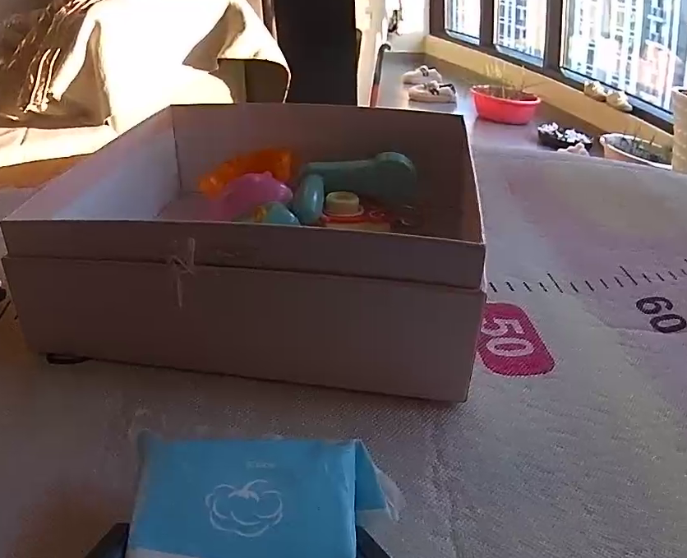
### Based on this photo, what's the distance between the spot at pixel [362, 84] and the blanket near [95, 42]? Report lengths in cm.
102.5 centimetres

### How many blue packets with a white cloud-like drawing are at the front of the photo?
There is one blue packet.

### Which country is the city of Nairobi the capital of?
Kenya

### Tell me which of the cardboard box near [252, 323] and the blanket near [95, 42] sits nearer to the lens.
The cardboard box

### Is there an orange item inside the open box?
Yes, there is.

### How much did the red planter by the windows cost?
The photo can't tell.

